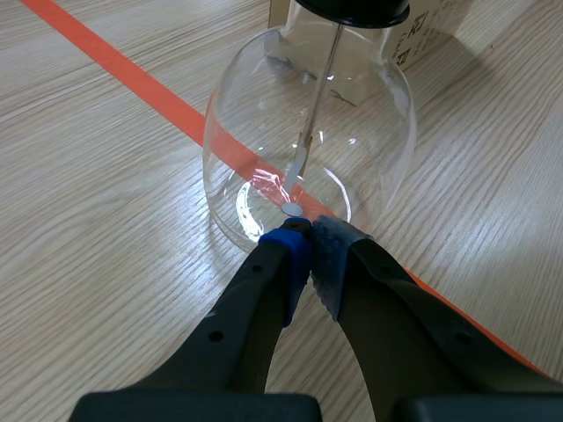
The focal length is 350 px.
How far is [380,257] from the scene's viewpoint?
9.4cm

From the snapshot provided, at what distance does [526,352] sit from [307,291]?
0.379 ft

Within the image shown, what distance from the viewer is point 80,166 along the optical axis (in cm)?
19.7

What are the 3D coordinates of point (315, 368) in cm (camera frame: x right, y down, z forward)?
(1.4, 6.8, 15.6)

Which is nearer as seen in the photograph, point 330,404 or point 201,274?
point 330,404

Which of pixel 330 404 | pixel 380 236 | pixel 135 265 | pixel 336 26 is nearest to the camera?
pixel 336 26

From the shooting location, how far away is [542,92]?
307mm

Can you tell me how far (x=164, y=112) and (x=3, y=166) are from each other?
0.095m

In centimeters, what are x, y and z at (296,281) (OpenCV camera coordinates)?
(0.4, 2.0, 11.1)

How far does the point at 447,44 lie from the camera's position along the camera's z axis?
12.94 inches

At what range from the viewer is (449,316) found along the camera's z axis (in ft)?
0.230

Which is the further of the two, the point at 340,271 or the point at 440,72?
the point at 440,72

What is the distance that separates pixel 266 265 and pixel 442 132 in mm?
221

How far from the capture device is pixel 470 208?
221mm

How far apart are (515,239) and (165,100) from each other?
0.243 m

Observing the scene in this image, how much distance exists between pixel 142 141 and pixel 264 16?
0.180 meters

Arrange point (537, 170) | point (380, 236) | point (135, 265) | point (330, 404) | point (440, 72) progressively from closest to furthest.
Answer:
1. point (330, 404)
2. point (135, 265)
3. point (380, 236)
4. point (537, 170)
5. point (440, 72)

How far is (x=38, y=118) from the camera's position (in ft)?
0.696

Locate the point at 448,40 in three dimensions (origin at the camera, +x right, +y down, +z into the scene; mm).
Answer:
(159, -173, 333)

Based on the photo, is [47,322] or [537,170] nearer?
[47,322]

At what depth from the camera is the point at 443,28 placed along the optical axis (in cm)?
29.7

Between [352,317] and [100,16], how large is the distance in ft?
1.029

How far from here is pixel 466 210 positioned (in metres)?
0.219
